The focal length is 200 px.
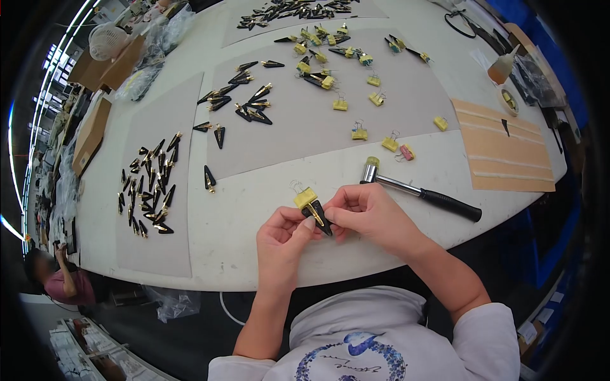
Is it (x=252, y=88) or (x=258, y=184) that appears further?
(x=252, y=88)

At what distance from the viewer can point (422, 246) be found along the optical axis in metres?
0.20

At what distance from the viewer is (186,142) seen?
394mm

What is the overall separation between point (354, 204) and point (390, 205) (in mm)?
56

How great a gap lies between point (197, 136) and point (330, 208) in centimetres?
34.0

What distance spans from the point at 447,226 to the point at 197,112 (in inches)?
23.09

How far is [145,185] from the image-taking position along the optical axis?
0.39m

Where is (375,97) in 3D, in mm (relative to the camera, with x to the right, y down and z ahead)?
(146, -183, 326)

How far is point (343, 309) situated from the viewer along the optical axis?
0.33 metres

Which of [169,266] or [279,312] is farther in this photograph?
[169,266]

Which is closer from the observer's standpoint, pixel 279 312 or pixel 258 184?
pixel 279 312

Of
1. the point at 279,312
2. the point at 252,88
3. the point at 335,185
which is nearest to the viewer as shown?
the point at 279,312

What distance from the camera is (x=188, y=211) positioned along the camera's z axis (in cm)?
35.0

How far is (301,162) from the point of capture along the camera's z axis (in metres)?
0.33

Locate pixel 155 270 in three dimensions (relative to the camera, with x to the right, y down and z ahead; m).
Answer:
(-0.324, 0.178, 0.326)

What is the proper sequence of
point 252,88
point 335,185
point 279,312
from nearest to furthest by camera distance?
point 279,312
point 335,185
point 252,88

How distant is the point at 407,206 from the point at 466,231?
136 mm

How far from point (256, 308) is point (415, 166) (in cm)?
33.9

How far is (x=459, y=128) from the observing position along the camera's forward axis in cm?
28.7

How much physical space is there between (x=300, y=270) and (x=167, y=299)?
461 mm

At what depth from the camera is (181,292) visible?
44.4cm

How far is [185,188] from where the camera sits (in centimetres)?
36.2

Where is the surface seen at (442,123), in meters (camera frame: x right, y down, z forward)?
(0.276, -0.133, 0.289)
